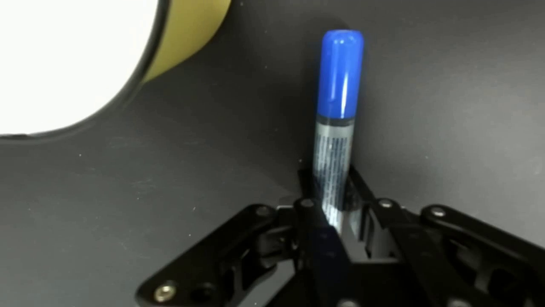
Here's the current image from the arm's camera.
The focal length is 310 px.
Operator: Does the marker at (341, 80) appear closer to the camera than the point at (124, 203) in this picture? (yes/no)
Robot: yes
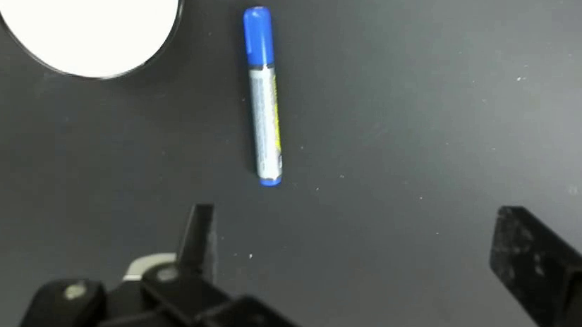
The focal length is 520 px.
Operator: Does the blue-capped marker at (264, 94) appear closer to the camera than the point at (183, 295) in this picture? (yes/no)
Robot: no
